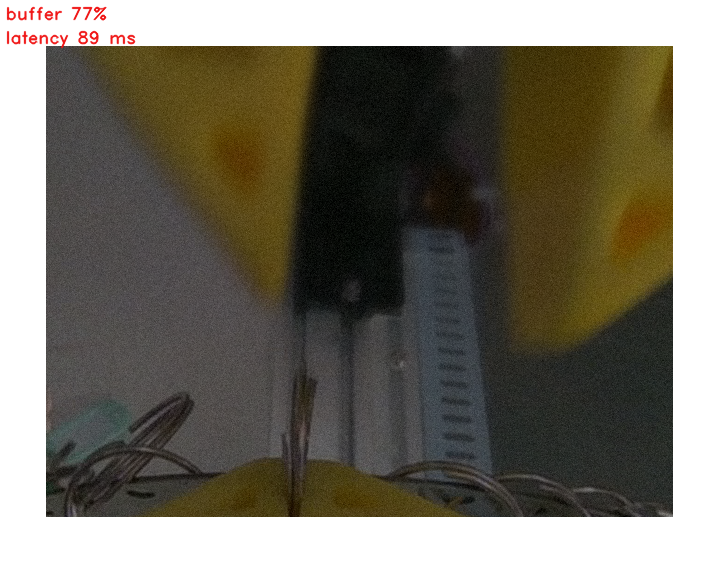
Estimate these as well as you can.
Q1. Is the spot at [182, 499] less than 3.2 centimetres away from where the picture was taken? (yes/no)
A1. no

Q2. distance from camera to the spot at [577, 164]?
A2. 7.4 centimetres

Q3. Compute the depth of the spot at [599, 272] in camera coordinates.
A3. 7.2 centimetres

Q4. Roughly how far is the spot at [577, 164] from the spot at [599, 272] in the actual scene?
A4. 1.1 centimetres

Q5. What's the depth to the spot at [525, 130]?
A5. 9.2 centimetres

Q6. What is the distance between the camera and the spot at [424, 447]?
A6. 42.9 centimetres

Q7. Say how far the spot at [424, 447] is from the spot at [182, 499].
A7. 36.0 centimetres

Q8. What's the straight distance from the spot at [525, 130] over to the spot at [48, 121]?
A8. 46.5 centimetres

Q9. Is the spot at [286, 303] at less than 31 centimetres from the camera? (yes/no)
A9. no

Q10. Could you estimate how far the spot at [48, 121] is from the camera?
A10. 48.2 centimetres

